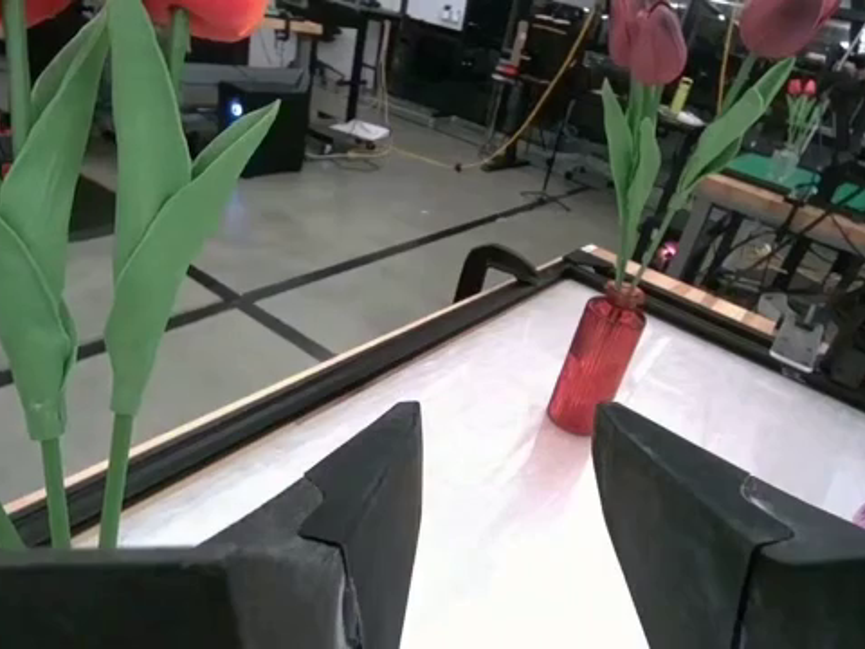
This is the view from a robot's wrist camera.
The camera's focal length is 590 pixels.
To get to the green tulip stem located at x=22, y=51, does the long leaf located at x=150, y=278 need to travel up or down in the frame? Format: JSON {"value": "up"}
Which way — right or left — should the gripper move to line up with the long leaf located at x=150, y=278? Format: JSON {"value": "left"}
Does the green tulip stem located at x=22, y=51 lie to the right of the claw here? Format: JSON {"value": false}
